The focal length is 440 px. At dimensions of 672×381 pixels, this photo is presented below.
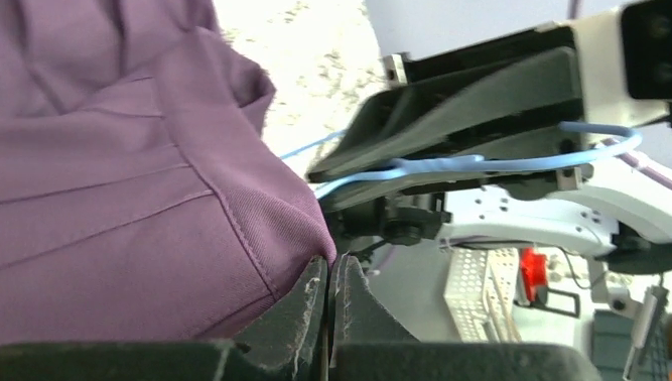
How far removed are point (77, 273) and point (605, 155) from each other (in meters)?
0.252

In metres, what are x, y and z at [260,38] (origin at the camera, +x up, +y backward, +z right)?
(0.166, -0.490, -0.083)

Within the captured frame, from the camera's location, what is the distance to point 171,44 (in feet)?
1.177

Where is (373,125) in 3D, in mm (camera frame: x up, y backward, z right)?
(32, -216, 19)

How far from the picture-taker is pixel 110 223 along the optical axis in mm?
224

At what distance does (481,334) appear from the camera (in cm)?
86.7

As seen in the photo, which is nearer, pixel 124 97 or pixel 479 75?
pixel 479 75

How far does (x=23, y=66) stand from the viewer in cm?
27.9

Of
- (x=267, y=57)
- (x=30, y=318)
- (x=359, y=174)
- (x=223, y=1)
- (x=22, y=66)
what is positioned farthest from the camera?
(x=267, y=57)

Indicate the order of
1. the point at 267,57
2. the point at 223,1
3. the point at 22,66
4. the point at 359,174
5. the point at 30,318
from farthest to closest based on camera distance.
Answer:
the point at 267,57 > the point at 223,1 > the point at 22,66 > the point at 30,318 > the point at 359,174

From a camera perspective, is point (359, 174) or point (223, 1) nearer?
point (359, 174)

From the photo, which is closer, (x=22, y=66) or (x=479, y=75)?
(x=479, y=75)

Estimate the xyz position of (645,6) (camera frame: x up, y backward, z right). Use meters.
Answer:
(0.074, -0.171, 0.125)

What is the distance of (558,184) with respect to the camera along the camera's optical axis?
21.3 centimetres

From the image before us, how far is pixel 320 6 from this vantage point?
1.948 feet

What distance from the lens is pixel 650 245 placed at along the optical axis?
435 millimetres

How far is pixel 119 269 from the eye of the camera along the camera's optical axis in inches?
8.57

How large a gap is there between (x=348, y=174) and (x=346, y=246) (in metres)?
0.414

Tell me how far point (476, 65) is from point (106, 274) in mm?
206

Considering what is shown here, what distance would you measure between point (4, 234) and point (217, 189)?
0.328 feet

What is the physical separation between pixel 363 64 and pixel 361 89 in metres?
0.045

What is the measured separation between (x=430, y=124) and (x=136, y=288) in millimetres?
162

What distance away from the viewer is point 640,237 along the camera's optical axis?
17.31 inches
